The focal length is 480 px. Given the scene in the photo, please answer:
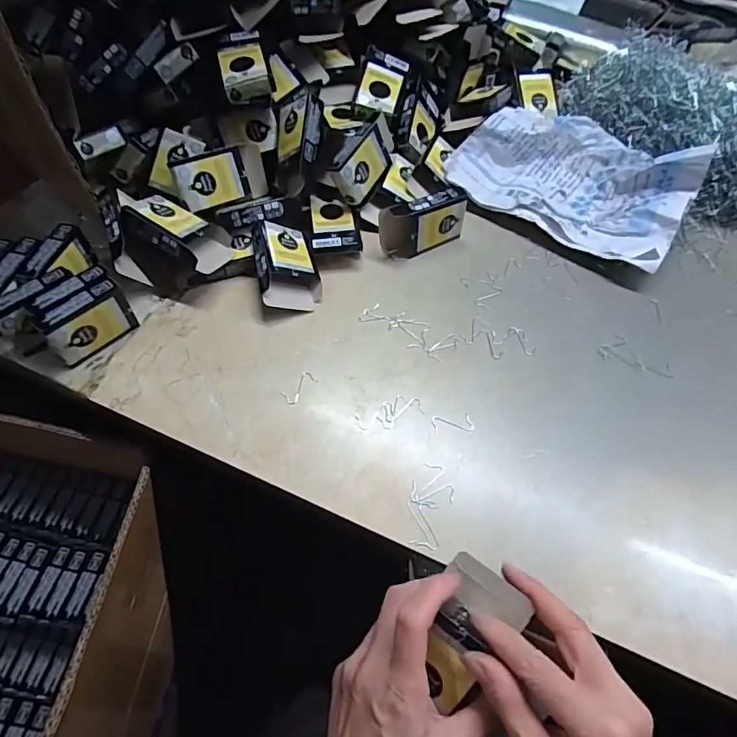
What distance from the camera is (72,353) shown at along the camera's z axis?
426 millimetres

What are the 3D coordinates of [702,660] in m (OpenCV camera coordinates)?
(0.226, 0.198, 0.324)

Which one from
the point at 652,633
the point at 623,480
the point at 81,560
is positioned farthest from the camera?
the point at 81,560

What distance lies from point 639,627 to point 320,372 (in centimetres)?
31.3

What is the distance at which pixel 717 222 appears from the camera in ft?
1.867

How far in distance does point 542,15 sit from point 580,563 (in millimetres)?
822

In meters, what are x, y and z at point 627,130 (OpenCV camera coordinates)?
(0.327, -0.301, 0.604)

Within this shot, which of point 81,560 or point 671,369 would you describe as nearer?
point 671,369

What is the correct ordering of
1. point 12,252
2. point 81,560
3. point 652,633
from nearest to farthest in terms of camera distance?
point 652,633, point 12,252, point 81,560

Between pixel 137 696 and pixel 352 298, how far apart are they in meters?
0.451

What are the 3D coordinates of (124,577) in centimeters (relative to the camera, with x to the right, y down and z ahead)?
(-20.6, 17.7, 40.4)

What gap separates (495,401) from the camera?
1.417ft

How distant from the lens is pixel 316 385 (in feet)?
1.428

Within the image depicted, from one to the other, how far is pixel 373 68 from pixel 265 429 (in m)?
0.449

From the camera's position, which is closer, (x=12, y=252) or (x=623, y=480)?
(x=623, y=480)

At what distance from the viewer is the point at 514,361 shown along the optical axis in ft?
1.501

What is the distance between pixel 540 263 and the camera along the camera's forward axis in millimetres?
528

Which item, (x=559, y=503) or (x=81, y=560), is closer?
(x=559, y=503)

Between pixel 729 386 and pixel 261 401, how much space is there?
0.430 m

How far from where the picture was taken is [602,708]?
0.773 feet

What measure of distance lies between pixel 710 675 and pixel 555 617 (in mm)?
144

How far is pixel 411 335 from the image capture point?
0.470 meters

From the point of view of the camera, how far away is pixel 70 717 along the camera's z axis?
1.133ft
